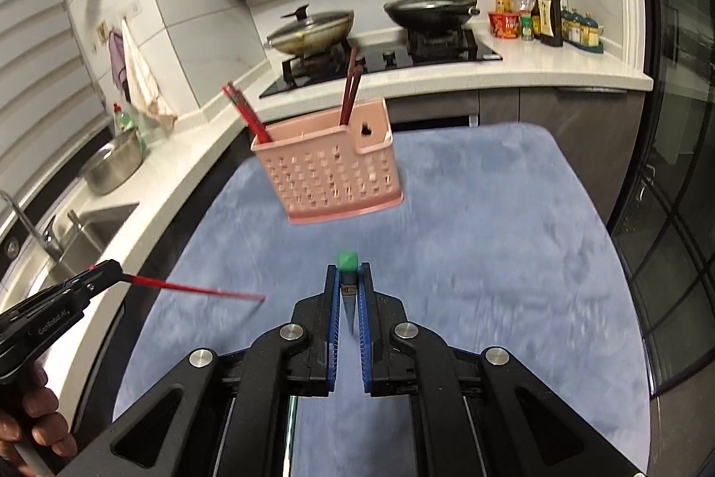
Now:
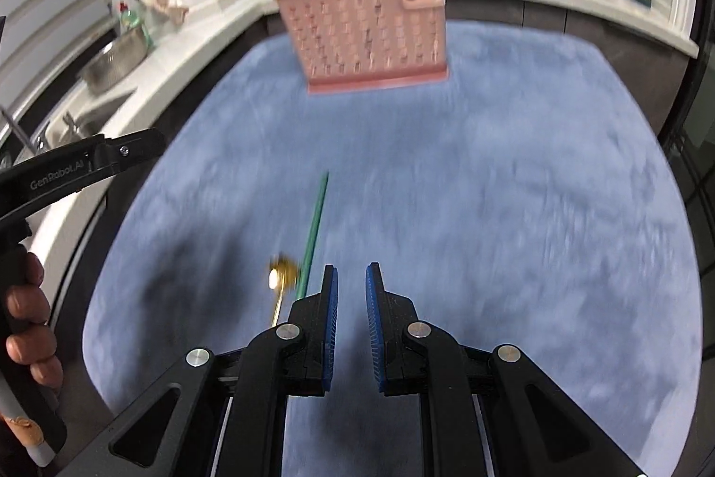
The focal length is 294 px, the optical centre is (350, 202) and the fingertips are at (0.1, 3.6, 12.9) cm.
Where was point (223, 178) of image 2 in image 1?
[227, 299]
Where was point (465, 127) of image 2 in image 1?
[415, 249]
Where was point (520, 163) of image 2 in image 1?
[458, 277]
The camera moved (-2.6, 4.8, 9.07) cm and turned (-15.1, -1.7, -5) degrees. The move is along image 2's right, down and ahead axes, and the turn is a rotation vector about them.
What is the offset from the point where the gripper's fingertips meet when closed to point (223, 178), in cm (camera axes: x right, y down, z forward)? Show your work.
Same point in image 1: (227, 299)
Lens distortion: too large to triangulate
Estimated depth ≈ 31.5 cm
Right of the camera ≈ -14.6 cm
Down from the camera ≈ -2.8 cm
From the fingertips = (right, down, depth) − fingertips = (-14.6, -2.8, 31.5) − (0.1, 3.6, 12.9) = (-14.7, -6.4, 18.6) cm
Between the fingers? no
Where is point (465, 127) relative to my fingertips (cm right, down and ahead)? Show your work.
Same point in image 1: (415, 249)
Lens distortion: too large to triangulate
Estimated depth ≈ 28.0 cm
Right of the camera ≈ 11.9 cm
Down from the camera ≈ -7.8 cm
From the fingertips = (right, down, depth) − fingertips = (11.9, -7.8, 28.0) − (0.1, 3.6, 12.9) = (11.8, -11.4, 15.1) cm
Between the fingers? no
